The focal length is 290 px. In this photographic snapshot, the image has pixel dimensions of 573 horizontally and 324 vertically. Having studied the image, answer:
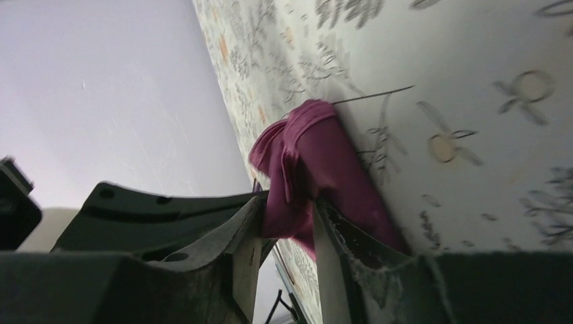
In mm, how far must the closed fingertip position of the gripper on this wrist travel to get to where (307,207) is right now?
11

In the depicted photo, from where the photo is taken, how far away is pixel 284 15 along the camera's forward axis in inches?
5.86

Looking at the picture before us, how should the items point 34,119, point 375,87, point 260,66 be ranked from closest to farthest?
1. point 375,87
2. point 260,66
3. point 34,119

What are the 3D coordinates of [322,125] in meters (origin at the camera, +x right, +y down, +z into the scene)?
(0.014, -0.017, 0.125)

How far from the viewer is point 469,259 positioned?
0.033m

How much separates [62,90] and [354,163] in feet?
2.367

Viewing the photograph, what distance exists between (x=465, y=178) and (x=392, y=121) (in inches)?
1.16

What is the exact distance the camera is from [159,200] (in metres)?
0.176

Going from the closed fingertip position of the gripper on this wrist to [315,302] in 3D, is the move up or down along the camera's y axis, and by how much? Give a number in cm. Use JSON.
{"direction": "down", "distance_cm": 15.9}

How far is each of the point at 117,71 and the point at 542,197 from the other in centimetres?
74.7

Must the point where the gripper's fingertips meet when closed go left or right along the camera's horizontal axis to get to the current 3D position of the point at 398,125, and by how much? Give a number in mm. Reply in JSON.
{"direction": "right", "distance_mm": 35}

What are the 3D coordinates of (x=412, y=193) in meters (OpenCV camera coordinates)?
(0.041, 0.009, 0.096)

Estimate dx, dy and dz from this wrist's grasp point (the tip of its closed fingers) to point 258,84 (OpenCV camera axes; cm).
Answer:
(-2.7, -9.1, 11.2)

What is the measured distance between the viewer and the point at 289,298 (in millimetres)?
707

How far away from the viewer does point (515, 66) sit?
0.172 feet

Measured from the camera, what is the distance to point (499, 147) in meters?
0.061

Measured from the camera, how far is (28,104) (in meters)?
0.598

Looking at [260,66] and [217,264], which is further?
[260,66]

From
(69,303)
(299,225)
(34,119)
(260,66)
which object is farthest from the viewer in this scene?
(34,119)

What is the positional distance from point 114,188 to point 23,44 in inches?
24.91

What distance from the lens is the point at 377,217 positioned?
0.375 feet

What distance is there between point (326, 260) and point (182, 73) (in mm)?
678

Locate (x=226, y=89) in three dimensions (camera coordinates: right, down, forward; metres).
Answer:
(-0.116, -0.141, 0.542)

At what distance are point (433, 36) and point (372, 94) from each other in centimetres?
3.2

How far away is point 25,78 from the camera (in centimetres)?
58.8

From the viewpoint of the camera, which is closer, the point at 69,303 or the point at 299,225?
the point at 69,303

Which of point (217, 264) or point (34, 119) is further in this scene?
point (34, 119)
